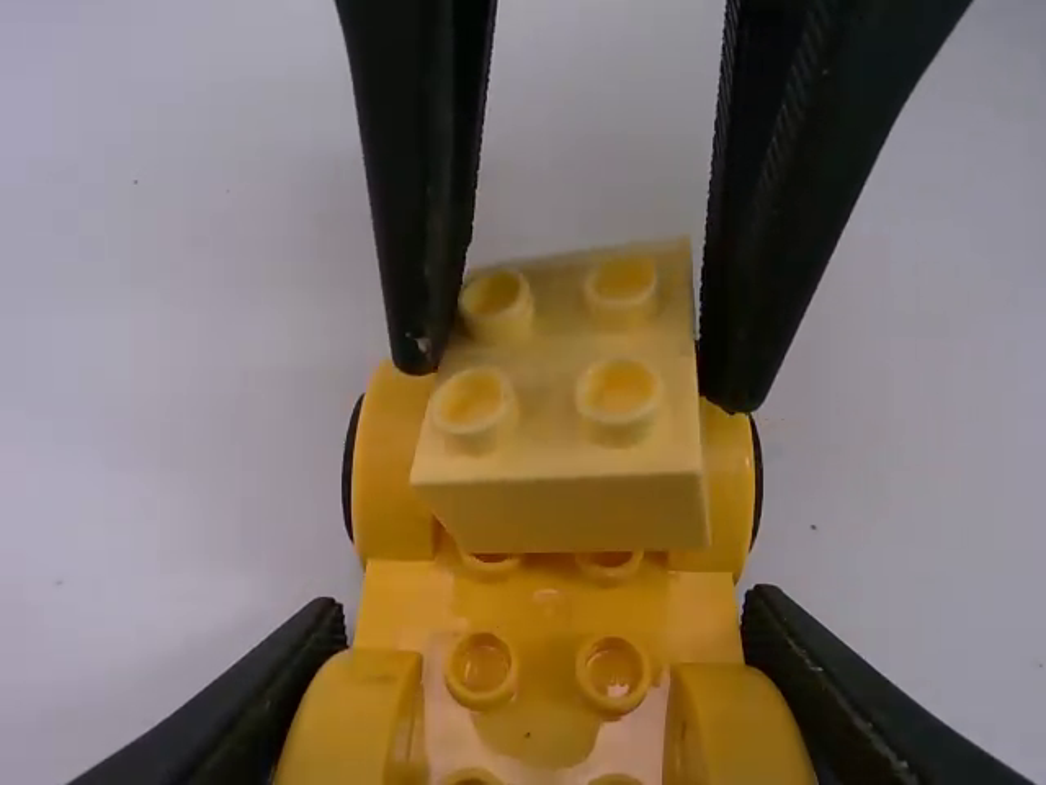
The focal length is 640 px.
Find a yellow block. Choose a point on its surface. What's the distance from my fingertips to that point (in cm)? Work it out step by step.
Where the fingertips would meet: at (540, 630), depth ≈ 9.5 cm
Yellow block: at (561, 437), depth ≈ 7.2 cm
Forward = object depth - fingertip depth = 7.2 - 9.5 = -2.3 cm
Right of the fingertips ≈ 0.2 cm
Down from the fingertips ≈ -3.0 cm
Distance = √(forward² + right² + down²) = √((-2.3)² + 0.2² + (-3.0)²) = 3.8 cm
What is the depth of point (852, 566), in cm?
11.1
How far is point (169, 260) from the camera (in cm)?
15.1
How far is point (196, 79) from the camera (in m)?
0.198
